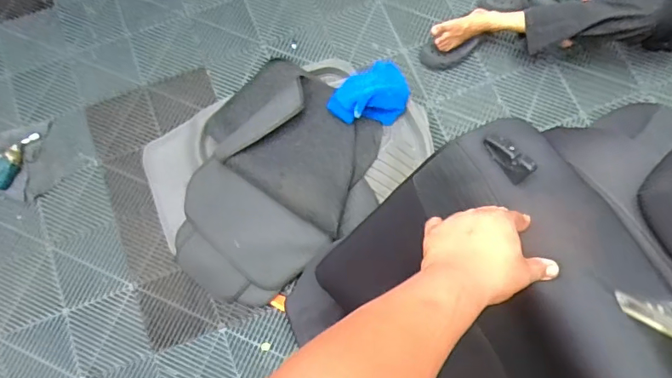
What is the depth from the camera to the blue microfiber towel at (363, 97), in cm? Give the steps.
Edges: (331, 95), (409, 95)
True size parallel to the image plane ≈ 22.2 cm
Size in the image = 409 − 331 = 78 px
Focal length ≈ 480 px
Distance from the camera = focal length × true size / size in the image = 480 × 22.2 / 78 = 136.6 cm
